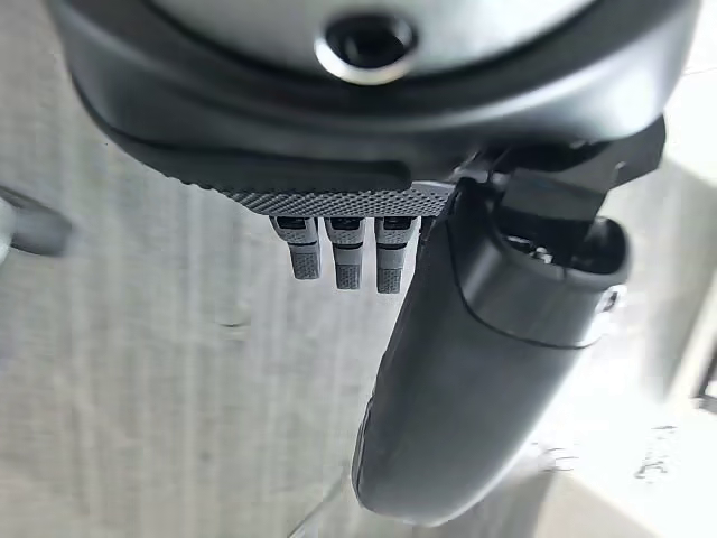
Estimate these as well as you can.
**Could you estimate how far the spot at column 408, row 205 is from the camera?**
~9.2 centimetres

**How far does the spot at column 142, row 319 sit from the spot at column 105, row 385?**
~12.4 centimetres

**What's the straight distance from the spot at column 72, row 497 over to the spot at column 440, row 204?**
~83.3 centimetres

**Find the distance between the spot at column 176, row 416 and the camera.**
~64.5 centimetres

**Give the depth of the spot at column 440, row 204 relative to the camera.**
~9.0 centimetres

